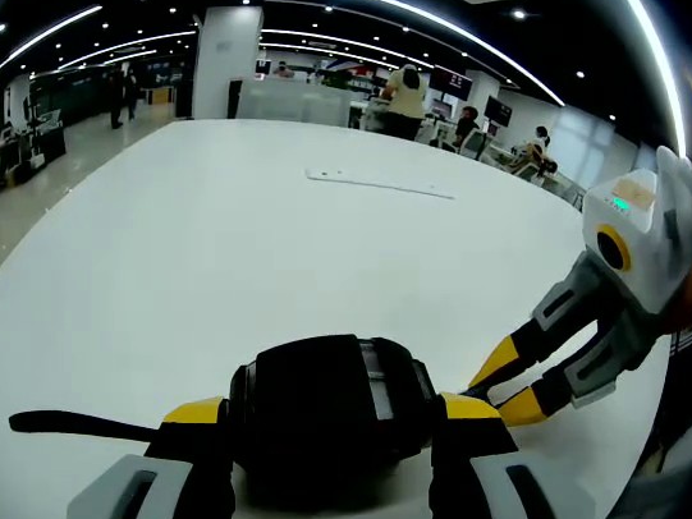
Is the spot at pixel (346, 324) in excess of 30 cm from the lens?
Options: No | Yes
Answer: No
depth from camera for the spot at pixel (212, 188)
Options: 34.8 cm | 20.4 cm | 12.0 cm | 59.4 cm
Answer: 34.8 cm
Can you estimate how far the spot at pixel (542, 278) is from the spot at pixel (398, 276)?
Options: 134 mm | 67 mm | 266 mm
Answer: 266 mm
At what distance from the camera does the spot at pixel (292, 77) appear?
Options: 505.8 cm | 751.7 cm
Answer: 505.8 cm
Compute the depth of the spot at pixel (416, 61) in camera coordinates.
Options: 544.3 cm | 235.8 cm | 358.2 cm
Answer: 544.3 cm
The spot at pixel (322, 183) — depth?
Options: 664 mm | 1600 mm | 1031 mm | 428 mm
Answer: 428 mm
